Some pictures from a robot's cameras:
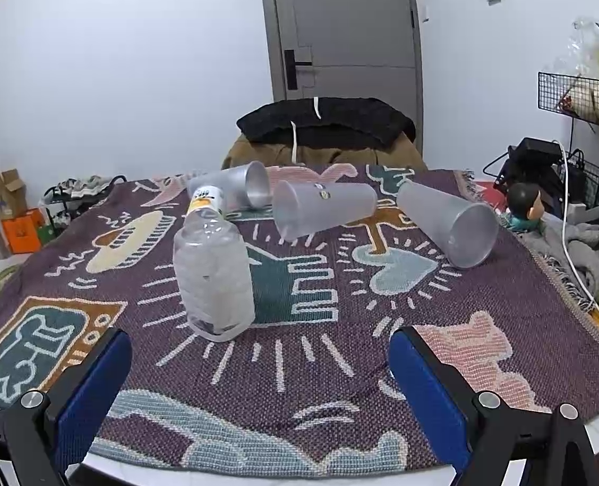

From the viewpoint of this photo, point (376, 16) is 149 centimeters away.
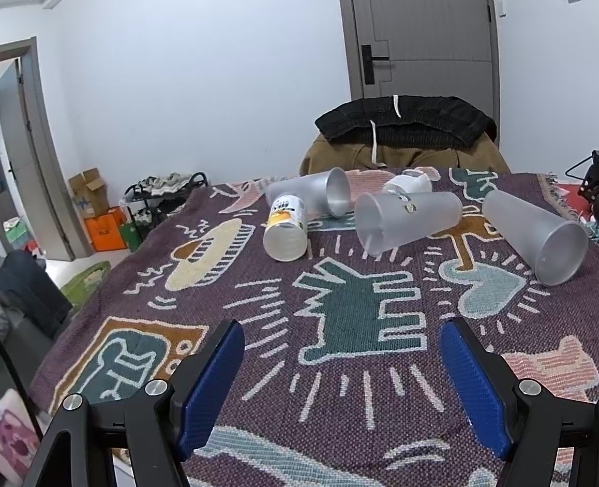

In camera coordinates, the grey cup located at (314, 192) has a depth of 52 centimeters.
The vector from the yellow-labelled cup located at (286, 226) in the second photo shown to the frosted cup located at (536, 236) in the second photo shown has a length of 32 centimeters.
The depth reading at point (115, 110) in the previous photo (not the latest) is 170 centimeters.
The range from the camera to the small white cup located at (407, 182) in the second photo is 48 centimeters.
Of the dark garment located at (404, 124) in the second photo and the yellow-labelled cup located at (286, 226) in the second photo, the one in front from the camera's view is the yellow-labelled cup.
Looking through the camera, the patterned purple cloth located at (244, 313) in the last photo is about 38 centimeters away.
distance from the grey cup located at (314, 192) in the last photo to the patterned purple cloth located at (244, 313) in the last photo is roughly 24 centimeters
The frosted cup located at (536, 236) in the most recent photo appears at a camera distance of 29 centimeters.
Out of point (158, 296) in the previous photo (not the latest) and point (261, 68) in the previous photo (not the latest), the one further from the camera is point (261, 68) in the previous photo (not the latest).
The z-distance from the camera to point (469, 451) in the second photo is 18 centimeters.
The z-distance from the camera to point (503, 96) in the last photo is 138 centimeters.
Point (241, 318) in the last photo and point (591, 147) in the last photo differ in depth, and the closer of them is point (241, 318) in the last photo.
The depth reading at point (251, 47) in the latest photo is 161 centimeters.
